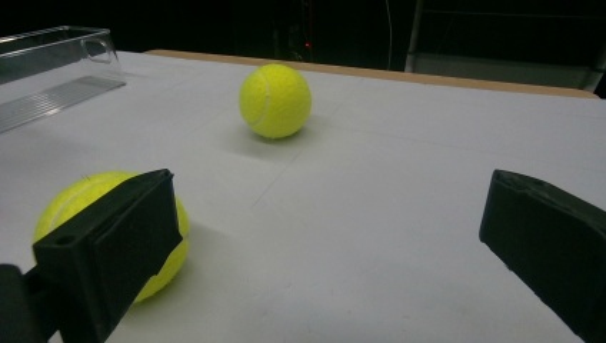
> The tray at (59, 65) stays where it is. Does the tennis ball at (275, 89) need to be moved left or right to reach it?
left
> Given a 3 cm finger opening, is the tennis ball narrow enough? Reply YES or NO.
NO
